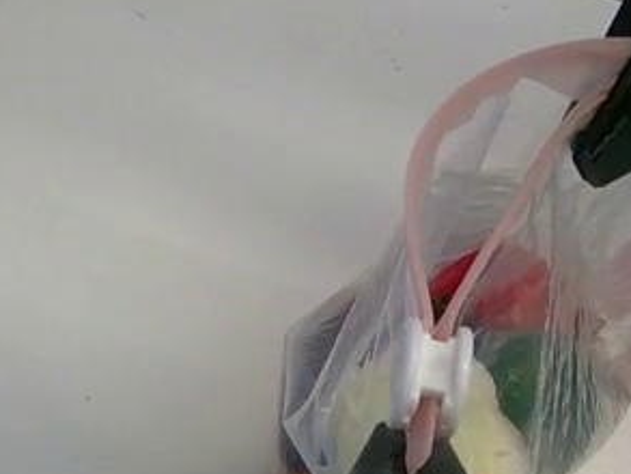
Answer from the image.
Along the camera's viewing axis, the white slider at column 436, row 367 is 135 mm out.
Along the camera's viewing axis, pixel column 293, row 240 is 520 mm out.
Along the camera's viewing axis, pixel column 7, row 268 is 502 mm out.
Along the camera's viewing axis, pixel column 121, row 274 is 500 mm out.
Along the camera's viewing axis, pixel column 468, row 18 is 671 mm out.
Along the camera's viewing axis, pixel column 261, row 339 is 473 mm out.
